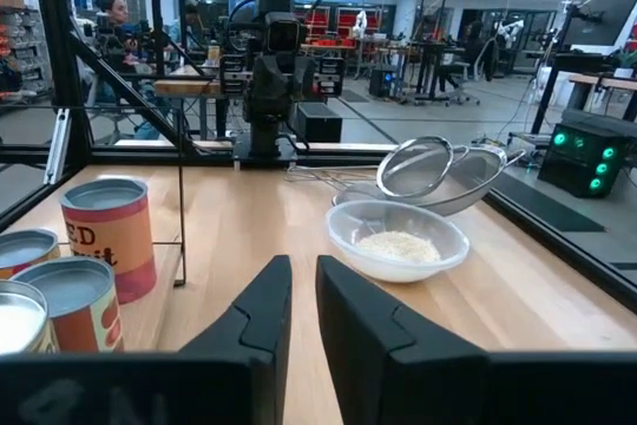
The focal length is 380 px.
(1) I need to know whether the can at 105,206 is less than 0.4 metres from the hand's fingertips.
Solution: yes
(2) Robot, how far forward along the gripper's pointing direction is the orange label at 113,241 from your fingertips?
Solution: approximately 0.158 metres
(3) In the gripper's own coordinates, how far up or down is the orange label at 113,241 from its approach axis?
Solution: down: 0.063 metres
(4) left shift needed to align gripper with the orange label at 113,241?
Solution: yes
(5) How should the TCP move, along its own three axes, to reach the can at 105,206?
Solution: left: 0.138 metres, down: 0.043 metres, forward: 0.179 metres
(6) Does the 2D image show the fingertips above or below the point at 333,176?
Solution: below
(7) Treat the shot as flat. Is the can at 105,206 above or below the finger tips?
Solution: above
